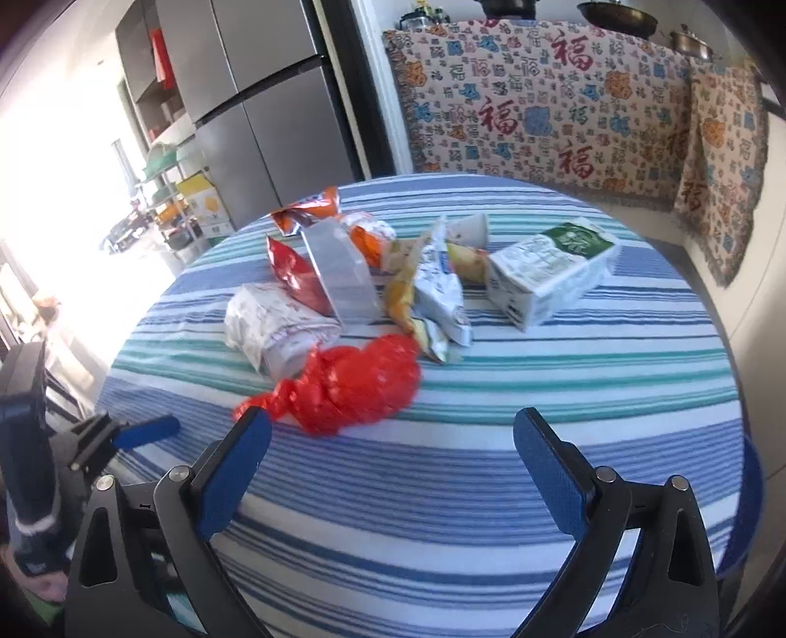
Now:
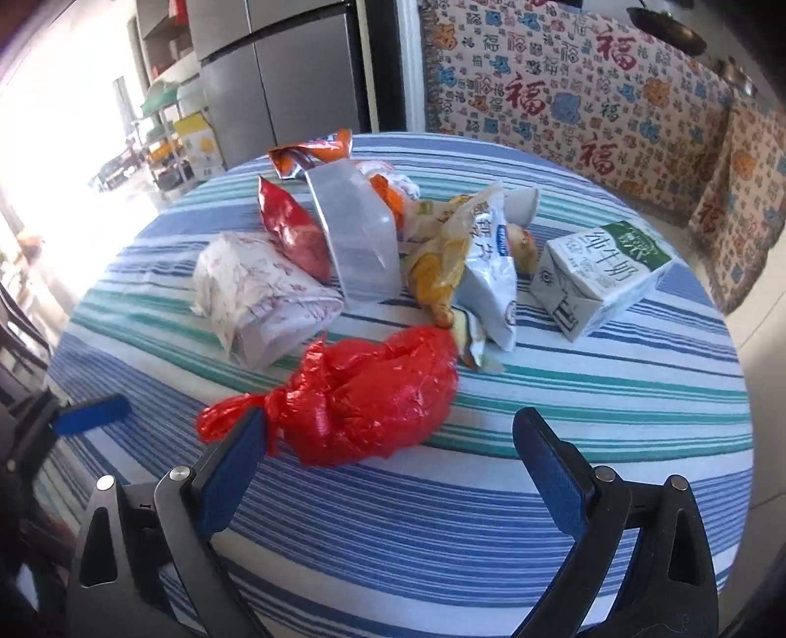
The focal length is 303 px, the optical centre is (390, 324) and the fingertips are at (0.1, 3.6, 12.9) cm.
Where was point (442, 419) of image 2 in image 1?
[411, 399]
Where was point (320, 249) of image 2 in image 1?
[319, 290]
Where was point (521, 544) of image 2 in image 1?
[485, 491]
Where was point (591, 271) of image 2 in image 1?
[527, 271]
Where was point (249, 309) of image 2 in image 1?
[270, 336]
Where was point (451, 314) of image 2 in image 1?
[411, 323]
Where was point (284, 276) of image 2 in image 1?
[294, 312]
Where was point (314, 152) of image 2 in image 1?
[308, 211]
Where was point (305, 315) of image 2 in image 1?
[313, 339]
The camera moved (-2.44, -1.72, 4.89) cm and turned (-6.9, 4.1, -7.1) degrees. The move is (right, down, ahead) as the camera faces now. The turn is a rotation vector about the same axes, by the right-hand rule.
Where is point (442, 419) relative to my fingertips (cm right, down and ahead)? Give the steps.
Same point in image 1: (411, 399)
Lens distortion: small
Corrected for the turn = (411, 399) rotated by (6.9, -4.1, 7.1) degrees = (382, 362)
Shift in x = 382 - 442 = -60 px
Pixels from centre = 382 - 390 = -8 px
Depth = (focal length * move right - pixels from centre * move ahead) / shift = (303 * (-2.44) - (-8) * 4.89) / (-60) = (-739.32 - (-39.12)) / (-60) = -700.2 / (-60) = 11.7 cm
Right of the camera ~ 2.1 cm
Down from the camera ~ 3.9 cm
From the fingertips = (right, down, depth) - fingertips = (2.1, 3.9, 11.7) - (0.1, 3.6, 12.9) = (2.0, 0.3, -1.2) cm
Is that point where the fingertips would close? maybe
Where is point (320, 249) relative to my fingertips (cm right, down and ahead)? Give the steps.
Same point in image 1: (319, 290)
Lens distortion: small
Corrected for the turn = (319, 290) rotated by (6.9, -4.1, 7.1) degrees = (301, 241)
Shift in x = 301 - 320 = -19 px
Pixels from centre = 301 - 390 = -89 px
Depth = (focal length * move right - pixels from centre * move ahead) / shift = (303 * (-2.44) - (-89) * 4.89) / (-19) = (-739.32 - (-435.21)) / (-19) = -304.11 / (-19) = 16.0 cm
Right of the camera ~ -3.8 cm
Down from the camera ~ -4.1 cm
From the fingertips = (right, down, depth) - fingertips = (-3.8, -4.1, 16.0) - (0.1, 3.6, 12.9) = (-3.9, -7.7, 3.1) cm
Is that point where the fingertips would close? no
